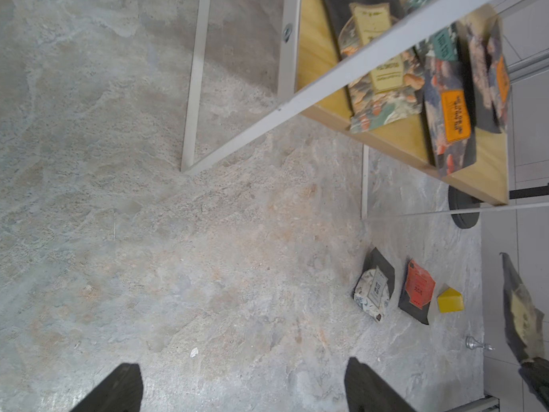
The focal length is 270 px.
- Camera-to-spot at pixel (526, 346) range in cm?
- 23.1 centimeters.
- Please tell me the depth of the spot at pixel (66, 348) as seen from the camera. I need it in cm.
- 18.4 centimeters.
- How much distance separates the camera from the spot at pixel (312, 381) in cm?
- 32.7 centimeters.
- Estimate how far the spot at pixel (161, 96) lies from the spot at pixel (425, 253) in the physical scene. I need it in cm.
- 49.7 centimeters.
- How far is the spot at pixel (84, 167) from where the picture was taken in cm?
- 20.6 centimeters.
- Is the distance from the camera to the spot at pixel (161, 96) greater than the distance to the spot at pixel (425, 253)? Reply YES or NO.
- NO.
- I need to know: is the spot at pixel (241, 63) over 50 centimeters from the camera? Reply YES or NO.
- NO.
- Estimate the distance that separates the spot at pixel (84, 167) and the spot at pixel (66, 348). I need it in cm.
- 13.4 centimeters.
